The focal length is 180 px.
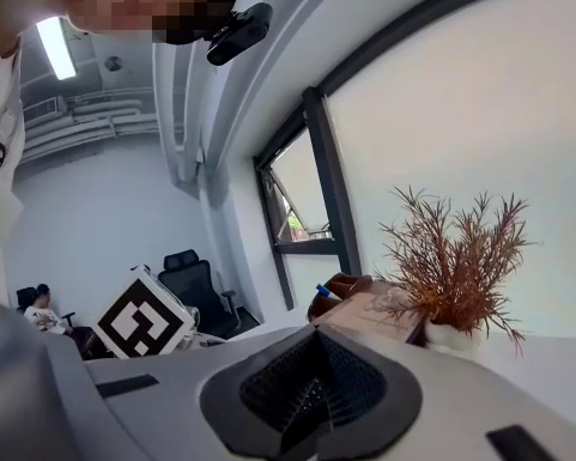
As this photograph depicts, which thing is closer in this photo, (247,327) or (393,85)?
(393,85)

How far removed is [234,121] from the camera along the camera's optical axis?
128.9 cm

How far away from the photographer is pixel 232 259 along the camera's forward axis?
2211 mm

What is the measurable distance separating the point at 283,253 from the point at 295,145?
2.902ft

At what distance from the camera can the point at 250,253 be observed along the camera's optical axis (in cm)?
158.1

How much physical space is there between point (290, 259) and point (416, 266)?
1.385 meters

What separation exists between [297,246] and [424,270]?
110.8 centimetres

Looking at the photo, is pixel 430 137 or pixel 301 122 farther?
pixel 301 122

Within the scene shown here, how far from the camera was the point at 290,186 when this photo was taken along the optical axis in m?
1.577

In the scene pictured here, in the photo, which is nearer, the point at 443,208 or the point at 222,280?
the point at 443,208

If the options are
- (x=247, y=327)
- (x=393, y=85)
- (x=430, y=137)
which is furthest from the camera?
(x=247, y=327)

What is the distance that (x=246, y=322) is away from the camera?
7.011 feet

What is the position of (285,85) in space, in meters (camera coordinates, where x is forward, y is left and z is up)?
(0.806, 0.036, 0.749)

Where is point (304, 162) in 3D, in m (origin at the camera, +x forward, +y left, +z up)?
(1.277, -0.114, 0.499)

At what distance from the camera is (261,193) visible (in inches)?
65.50

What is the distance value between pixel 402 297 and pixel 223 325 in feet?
4.734

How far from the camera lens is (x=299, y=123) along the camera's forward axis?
40.00 inches

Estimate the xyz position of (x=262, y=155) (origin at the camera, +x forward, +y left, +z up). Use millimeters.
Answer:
(1542, 230, 659)

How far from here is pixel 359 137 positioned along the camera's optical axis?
75.9 cm

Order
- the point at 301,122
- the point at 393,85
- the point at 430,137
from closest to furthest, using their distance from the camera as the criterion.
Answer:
1. the point at 430,137
2. the point at 393,85
3. the point at 301,122

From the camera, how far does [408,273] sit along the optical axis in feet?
0.830

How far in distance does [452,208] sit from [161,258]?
2744 mm

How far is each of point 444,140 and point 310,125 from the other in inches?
26.03
